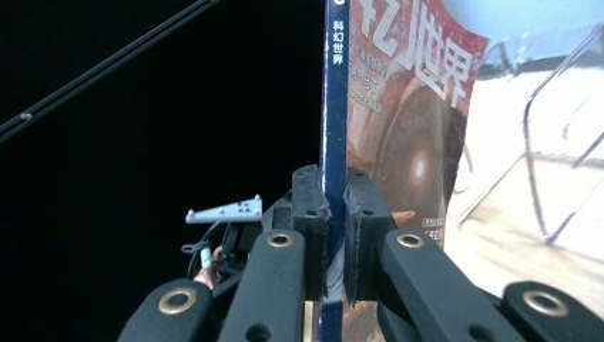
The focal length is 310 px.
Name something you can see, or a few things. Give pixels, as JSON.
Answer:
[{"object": "magazine", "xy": [398, 107]}]

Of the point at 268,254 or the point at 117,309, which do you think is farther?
the point at 117,309

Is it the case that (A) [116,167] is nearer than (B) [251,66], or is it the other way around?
(A) [116,167]

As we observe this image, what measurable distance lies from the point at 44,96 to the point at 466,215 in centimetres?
118.0

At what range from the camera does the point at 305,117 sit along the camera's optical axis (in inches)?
58.94

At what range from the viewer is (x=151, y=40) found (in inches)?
41.12

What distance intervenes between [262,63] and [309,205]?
1.332 meters

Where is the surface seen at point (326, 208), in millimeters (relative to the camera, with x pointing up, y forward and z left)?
(-10, 83, -7)

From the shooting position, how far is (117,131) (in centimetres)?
107.3

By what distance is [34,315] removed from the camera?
107.9cm

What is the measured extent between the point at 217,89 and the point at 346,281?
124.6cm

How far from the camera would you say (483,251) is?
0.305 metres

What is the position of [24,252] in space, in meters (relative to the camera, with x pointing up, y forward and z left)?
(-0.273, 1.020, 0.917)

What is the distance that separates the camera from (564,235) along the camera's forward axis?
0.275m

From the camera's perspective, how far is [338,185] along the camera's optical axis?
0.091m

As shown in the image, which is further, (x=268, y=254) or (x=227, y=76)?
(x=227, y=76)

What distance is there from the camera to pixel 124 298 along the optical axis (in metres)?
1.204

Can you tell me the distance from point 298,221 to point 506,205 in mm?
335
